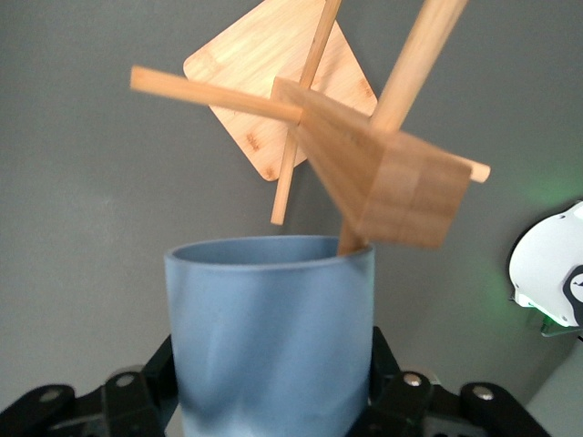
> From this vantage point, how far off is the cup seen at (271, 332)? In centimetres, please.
Close to 10.1 centimetres.
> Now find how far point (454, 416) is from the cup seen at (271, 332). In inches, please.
That's roughly 2.3 inches.
